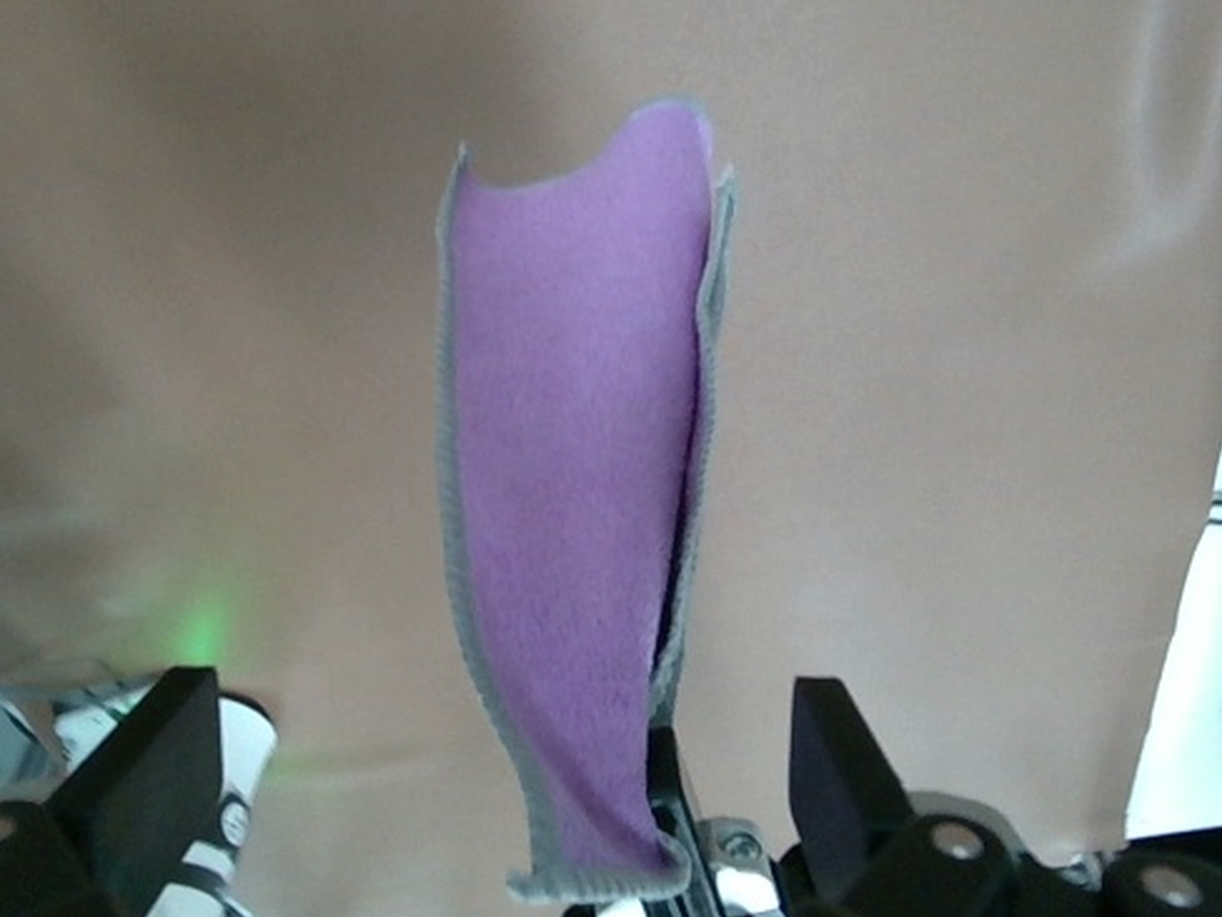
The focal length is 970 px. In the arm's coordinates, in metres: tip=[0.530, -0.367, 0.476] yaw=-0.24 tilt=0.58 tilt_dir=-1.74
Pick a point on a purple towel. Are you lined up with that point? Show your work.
Purple towel: pixel (574, 577)
Going straight down, the gripper lands at: (506, 496)
Gap right in the picture ~ 0.014 m
Gap up in the picture ~ -0.013 m
Picture right, in the arm's axes = (cos(yaw), sin(yaw)) = (cos(-0.24), sin(-0.24)) = (0.971, -0.238)
Picture up, in the arm's axes = (-sin(yaw), cos(yaw)) = (0.238, 0.971)
Move = gap right * picture right + gap up * picture up = 0.014 * (0.971, -0.238) + (-0.013) * (0.238, 0.971) = (0.011, -0.016) m
Target = tip + move = (0.530, -0.367) + (0.011, -0.016) = (0.541, -0.383) m
Distance to move = sqrt(0.011**2 + (-0.016)**2) = 0.019 m
Lined up (within 0.02 m)? 0.019 < 0.02, so yes
